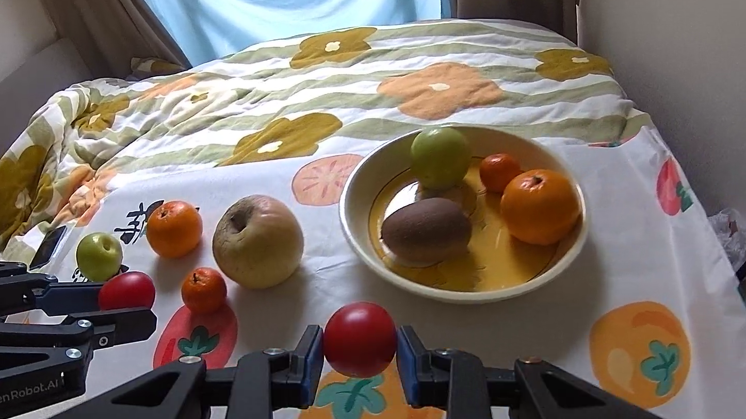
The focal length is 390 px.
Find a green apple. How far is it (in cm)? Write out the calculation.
Position in the image: (441, 155)
Edges: (411, 159), (470, 157)
Apparent size = sqrt((470 - 411)^2 + (159 - 157)^2) = 59 px
Real size: about 5.1 cm
Distance = focal length * real size / apparent size = 390 * 5.1 / 59 = 33.7 cm
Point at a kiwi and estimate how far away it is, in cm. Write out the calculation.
Position in the image: (430, 230)
Edges: (387, 245), (467, 218)
Apparent size = sqrt((467 - 387)^2 + (245 - 218)^2) = 84 px
Real size: about 6.2 cm
Distance = focal length * real size / apparent size = 390 * 6.2 / 84 = 28.8 cm
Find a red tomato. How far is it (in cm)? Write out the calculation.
Position in the image: (361, 335)
Edges: (360, 302), (360, 377)
Apparent size = 377 - 302 = 75 px
Real size: about 2.8 cm
Distance = focal length * real size / apparent size = 390 * 2.8 / 75 = 14.6 cm
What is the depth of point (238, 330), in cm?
28.5
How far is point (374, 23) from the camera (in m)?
1.430
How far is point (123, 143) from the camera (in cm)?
100.5
